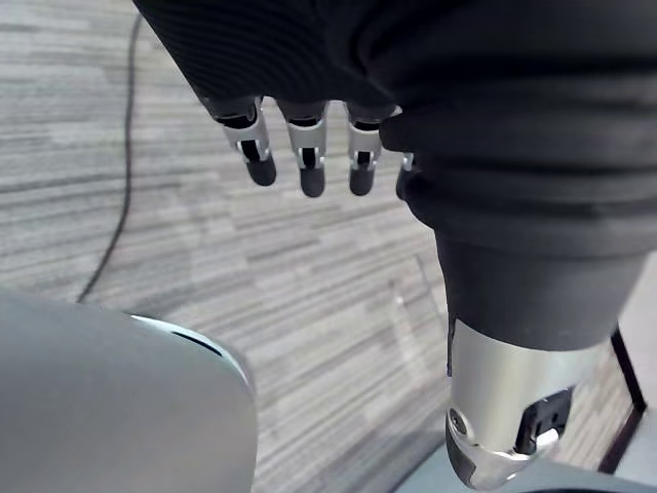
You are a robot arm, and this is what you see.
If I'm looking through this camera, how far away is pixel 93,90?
55.9 cm
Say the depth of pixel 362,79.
7.3 cm
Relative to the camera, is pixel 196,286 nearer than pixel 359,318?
yes
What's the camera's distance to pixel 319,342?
67.9 cm
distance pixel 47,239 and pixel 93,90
28.5 cm
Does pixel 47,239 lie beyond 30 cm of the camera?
yes
